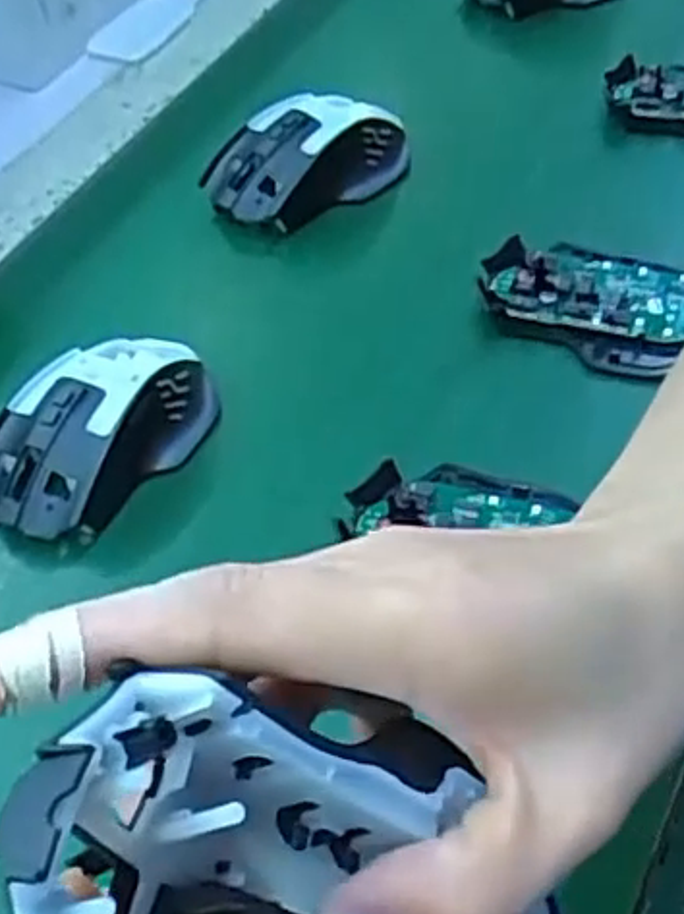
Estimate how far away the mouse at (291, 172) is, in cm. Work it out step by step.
Edges: (208, 200), (402, 123)
True size ≈ 10.8 cm
Size in the image = √((402 - 208)² + (200 - 123)²) = 209 px
Focal length ≈ 1080 px
Distance = focal length × true size / size in the image = 1080 × 10.8 / 209 = 55.8 cm
